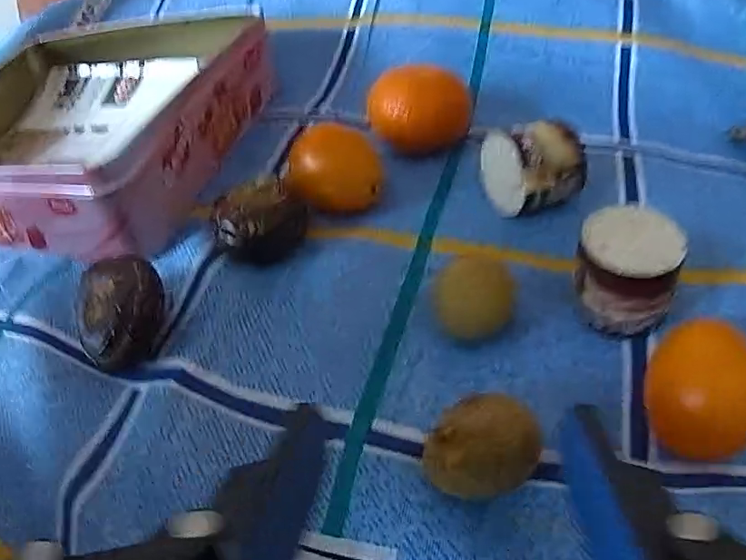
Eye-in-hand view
For the metal tin @ (531, 169), the stationary target, which direction must the pink tin @ (87, 144) be moved horizontally in the image?

Right.

Compared with 18mm, is the metal tin @ (531, 169) wider?

Yes.

hey, quick one: if someone slid the small yellow fruit @ (476, 291) over to the pink tin @ (87, 144), would it be getting closer to the camera or farther from it?

Farther.

In the picture, would the small yellow fruit @ (476, 291) be moved right or left to get to the pink tin @ (87, 144)?

Left.

